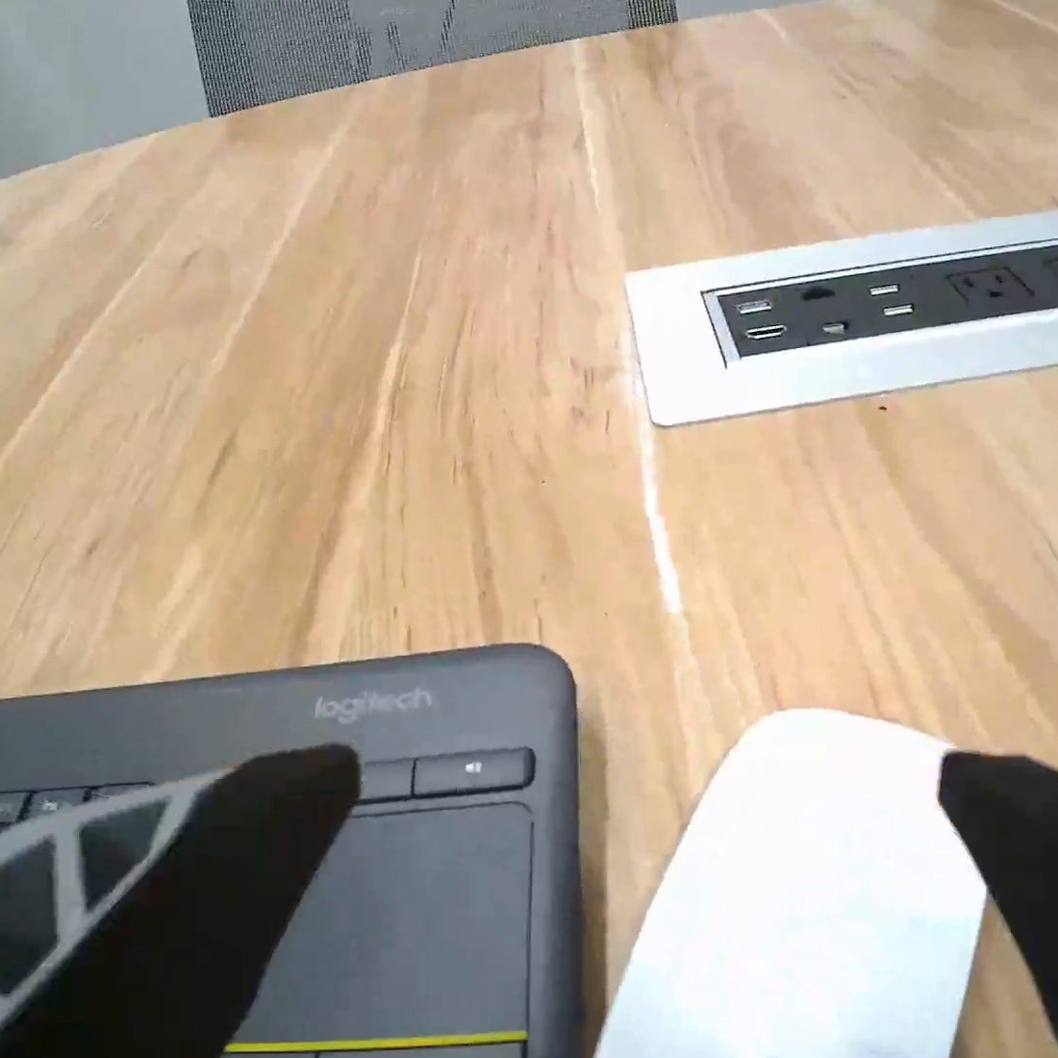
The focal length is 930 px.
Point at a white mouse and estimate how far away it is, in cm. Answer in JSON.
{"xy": [780, 1026], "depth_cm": 15.2}
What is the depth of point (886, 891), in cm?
16.7
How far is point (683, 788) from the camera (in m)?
0.210
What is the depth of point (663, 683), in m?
0.235
